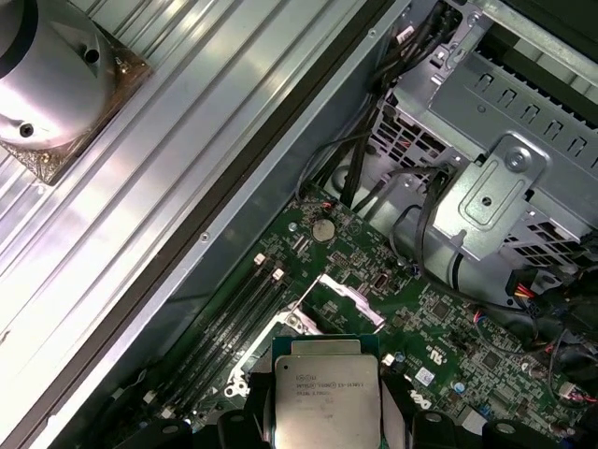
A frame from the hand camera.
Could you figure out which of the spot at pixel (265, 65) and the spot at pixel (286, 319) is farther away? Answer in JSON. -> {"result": "spot at pixel (265, 65)"}
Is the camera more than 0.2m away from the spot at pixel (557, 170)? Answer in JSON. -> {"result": true}
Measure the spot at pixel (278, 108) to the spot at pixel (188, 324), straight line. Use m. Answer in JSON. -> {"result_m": 0.218}
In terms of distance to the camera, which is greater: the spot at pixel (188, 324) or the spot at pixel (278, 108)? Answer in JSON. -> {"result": "spot at pixel (188, 324)"}
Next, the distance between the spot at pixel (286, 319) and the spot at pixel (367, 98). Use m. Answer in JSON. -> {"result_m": 0.207}
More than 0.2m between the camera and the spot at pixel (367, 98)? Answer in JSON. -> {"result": true}
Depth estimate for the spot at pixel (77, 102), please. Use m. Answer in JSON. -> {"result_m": 0.341}
